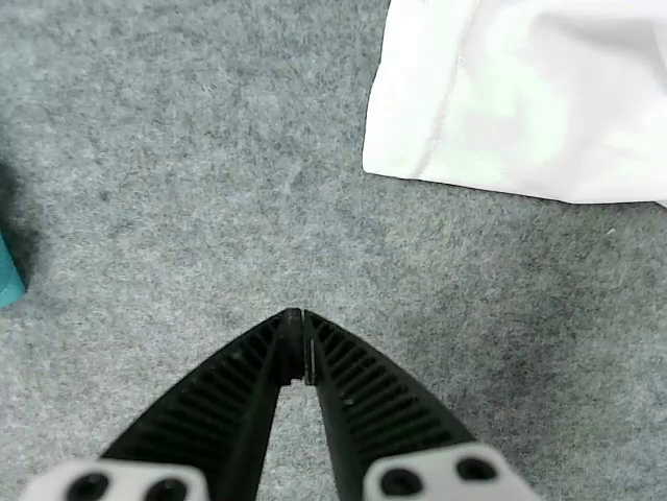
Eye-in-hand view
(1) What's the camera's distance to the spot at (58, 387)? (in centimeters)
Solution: Around 22.1 centimeters.
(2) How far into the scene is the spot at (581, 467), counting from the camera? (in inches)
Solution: 9.3 inches.
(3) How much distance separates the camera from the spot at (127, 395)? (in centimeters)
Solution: Roughly 22.3 centimeters.
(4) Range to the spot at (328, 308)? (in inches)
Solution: About 8.2 inches.
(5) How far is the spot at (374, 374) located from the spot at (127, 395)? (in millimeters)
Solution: I get 162 millimeters.
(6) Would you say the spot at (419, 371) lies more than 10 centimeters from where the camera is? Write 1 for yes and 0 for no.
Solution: 1
